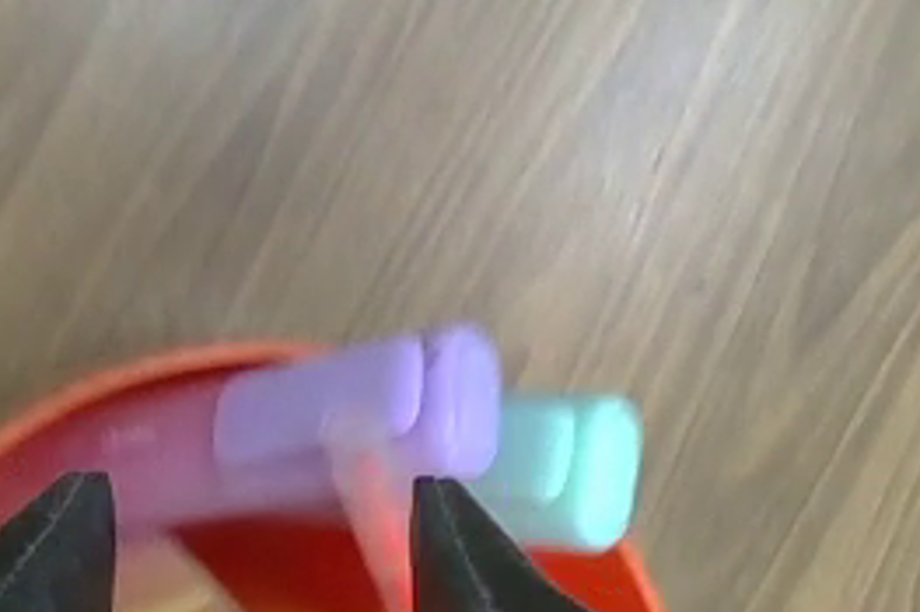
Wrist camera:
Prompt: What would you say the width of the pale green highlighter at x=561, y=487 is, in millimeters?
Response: Approximately 22 mm.

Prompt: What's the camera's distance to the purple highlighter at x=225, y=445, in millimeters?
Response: Approximately 205 mm.

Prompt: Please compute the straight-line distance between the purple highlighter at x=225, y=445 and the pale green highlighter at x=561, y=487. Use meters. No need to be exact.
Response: Approximately 0.05 m.

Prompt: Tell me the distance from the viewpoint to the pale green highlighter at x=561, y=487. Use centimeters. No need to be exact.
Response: Approximately 20 cm.

